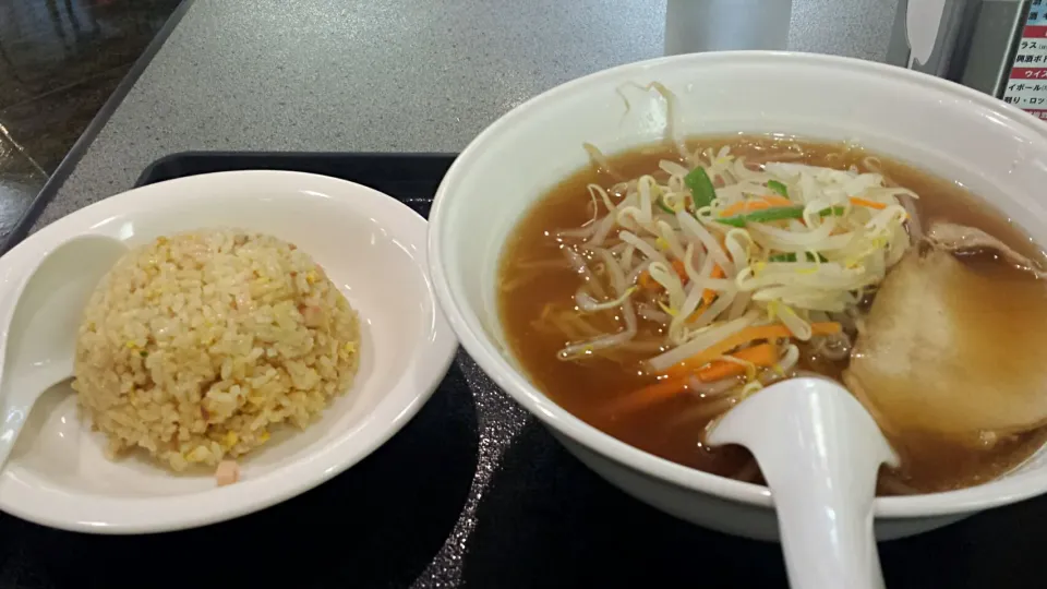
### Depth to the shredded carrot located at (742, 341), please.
Approximately 13.7 in.

